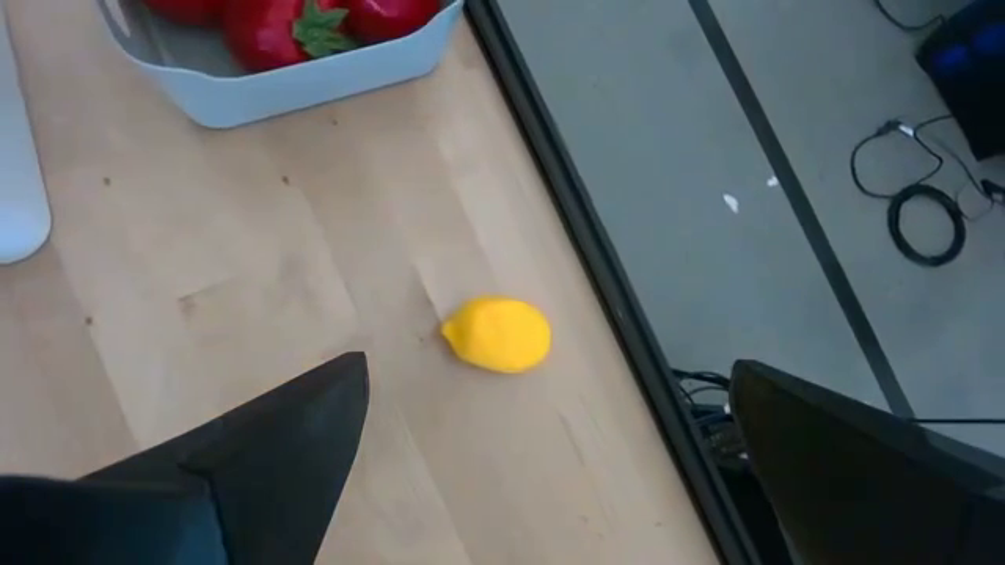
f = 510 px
> With x set to the yellow lemon near (497, 331)'s center column, would img[:, :x] contain the red fruit near (280, 32)'s center?
yes
> Which horizontal direction in the image must a gripper holding the yellow lemon near (497, 331) go to deliver it to the red fruit near (280, 32), right or left?
left
